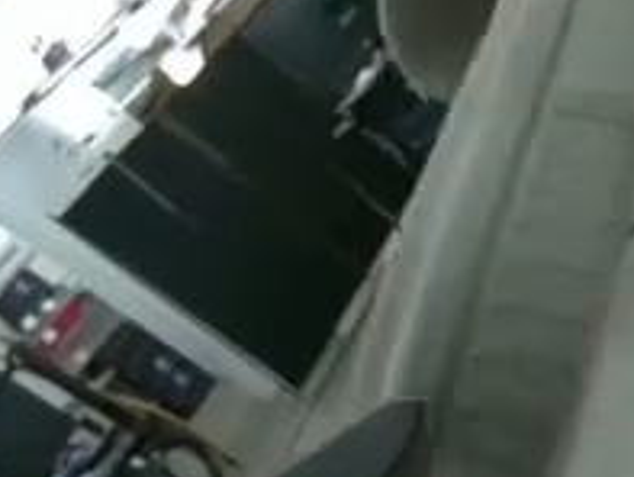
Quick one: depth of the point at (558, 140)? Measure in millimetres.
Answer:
Approximately 115 mm
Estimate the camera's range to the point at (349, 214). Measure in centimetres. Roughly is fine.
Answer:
Approximately 491 cm
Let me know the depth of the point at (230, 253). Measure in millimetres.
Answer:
Approximately 4844 mm
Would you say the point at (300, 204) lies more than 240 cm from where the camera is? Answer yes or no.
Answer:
Yes
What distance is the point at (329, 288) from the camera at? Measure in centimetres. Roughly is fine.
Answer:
Approximately 489 cm
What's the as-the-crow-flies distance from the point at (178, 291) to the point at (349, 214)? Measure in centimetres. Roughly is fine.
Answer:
Approximately 83 cm
